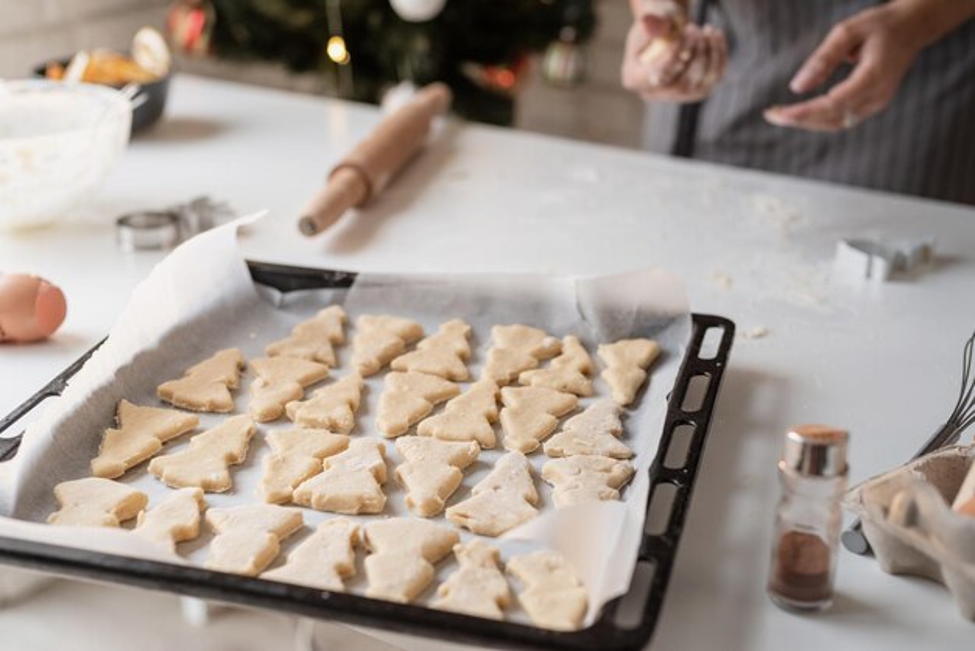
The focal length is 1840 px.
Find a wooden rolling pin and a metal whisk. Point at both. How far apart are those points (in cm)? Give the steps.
Wooden rolling pin: at (376, 159), depth ≈ 172.9 cm
Metal whisk: at (933, 441), depth ≈ 121.8 cm
Difference in the image plane ≈ 46.2 cm
Depth difference = 172.9 - 121.8 = 51.1 cm
Straight-line distance = √(difference in the image plane² + depth difference²) = √(46.2² + 51.1²) = 68.9 cm
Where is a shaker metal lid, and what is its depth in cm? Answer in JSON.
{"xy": [815, 450], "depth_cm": 103.4}
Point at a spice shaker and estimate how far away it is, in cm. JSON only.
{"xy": [809, 517], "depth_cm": 106.5}
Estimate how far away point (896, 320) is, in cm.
147.6
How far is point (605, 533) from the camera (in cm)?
108.7
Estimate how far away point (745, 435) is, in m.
1.30
